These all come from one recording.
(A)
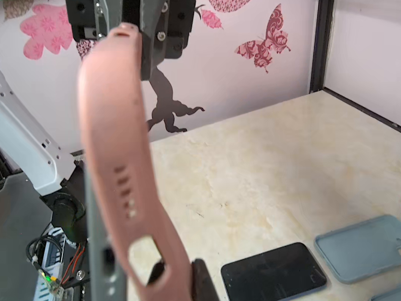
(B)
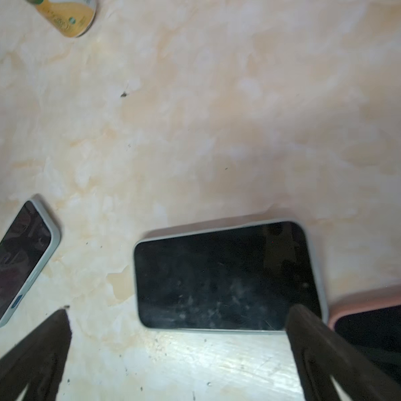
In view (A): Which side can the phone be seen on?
right

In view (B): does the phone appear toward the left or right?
left

